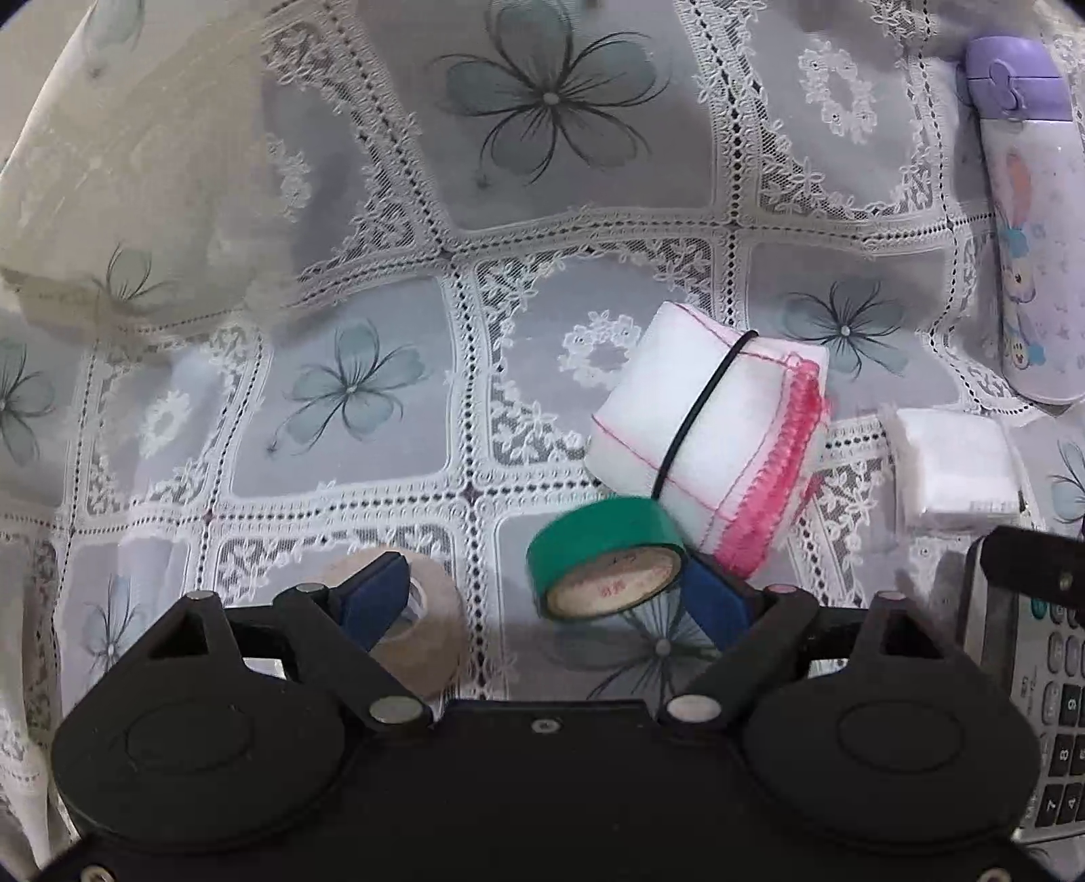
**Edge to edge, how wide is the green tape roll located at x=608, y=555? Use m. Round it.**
0.04 metres

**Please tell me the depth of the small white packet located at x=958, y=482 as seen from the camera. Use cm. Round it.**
14 centimetres

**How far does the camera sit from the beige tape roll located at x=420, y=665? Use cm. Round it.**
14 centimetres

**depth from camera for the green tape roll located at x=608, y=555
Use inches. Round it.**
5 inches

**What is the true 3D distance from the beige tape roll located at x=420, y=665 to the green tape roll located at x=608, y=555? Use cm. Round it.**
7 centimetres

